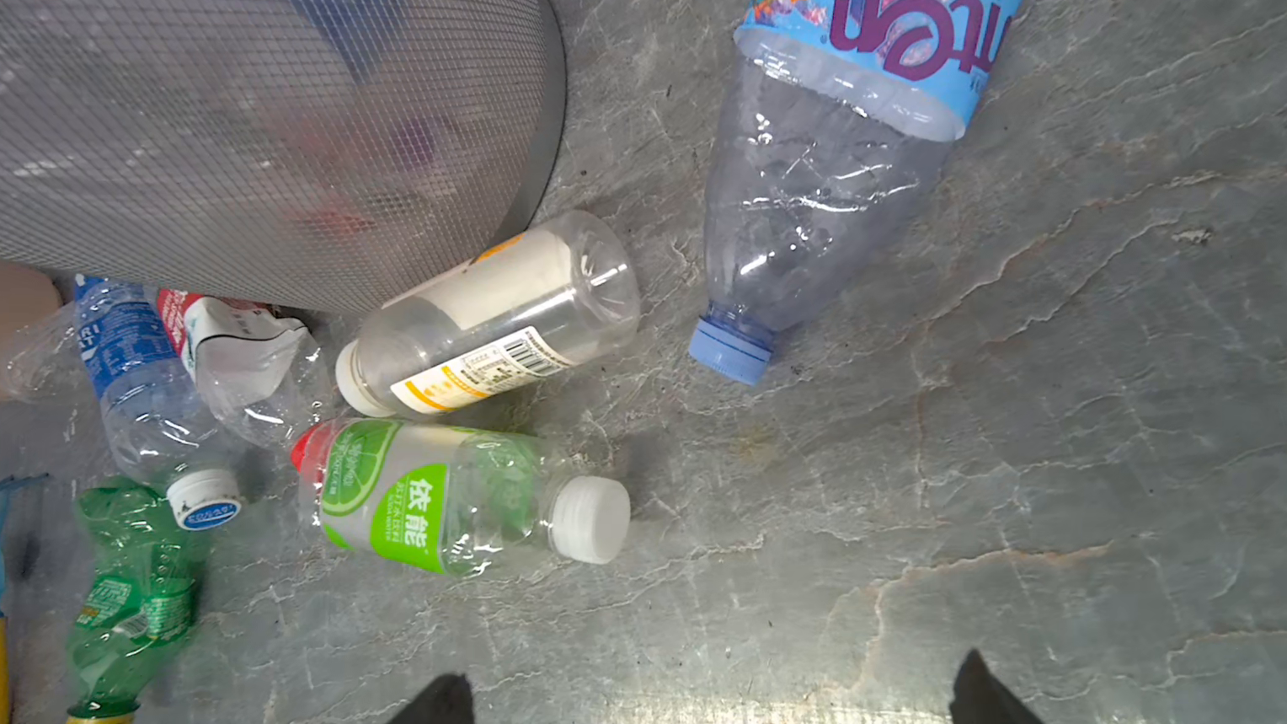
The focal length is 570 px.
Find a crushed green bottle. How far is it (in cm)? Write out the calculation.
Pixel: (133, 626)
Opposite edges: (80, 612), (194, 619)
Span in the image = sqrt((194 - 80)^2 + (619 - 612)^2) = 114 px
Actual span: about 7.2 cm
Depth = focal length * actual span / span in the image = 570 * 7.2 / 114 = 36.0 cm
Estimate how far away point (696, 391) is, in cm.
25.5
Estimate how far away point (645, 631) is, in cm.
25.3
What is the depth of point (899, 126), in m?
0.19
